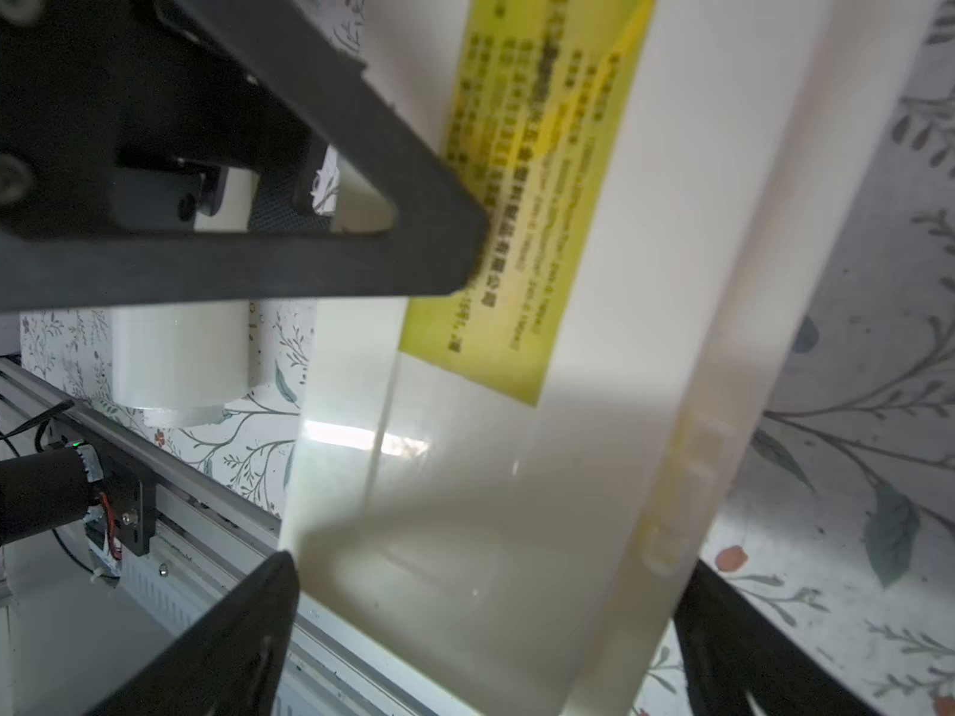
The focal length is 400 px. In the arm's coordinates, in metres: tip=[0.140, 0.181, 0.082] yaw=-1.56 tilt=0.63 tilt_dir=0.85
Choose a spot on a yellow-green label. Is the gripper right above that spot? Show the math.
Yellow-green label: at (546, 53)
Spot straight below the gripper: (486, 579)
Offset right in the image ≈ 0.018 m
Offset up in the image ≈ 0.099 m
Image right, in the arm's axes = (cos(yaw), sin(yaw)) = (cos(-1.56), sin(-1.56)) = (0.011, -1.000)
Image up, in the arm's axes = (-sin(yaw), cos(yaw)) = (1.000, 0.011)
Move = offset right * image right + offset up * image up = 0.018 * (0.011, -1.000) + 0.099 * (1.000, 0.011) = (0.099, -0.017) m
Goal = tip + move = (0.140, 0.181) + (0.099, -0.017) = (0.239, 0.164) m
Length of the move = sqrt(0.099^2 + (-0.017)^2) = 0.100 m
Lined up (within 0.02 m)? 0.100 >= 0.02, so no
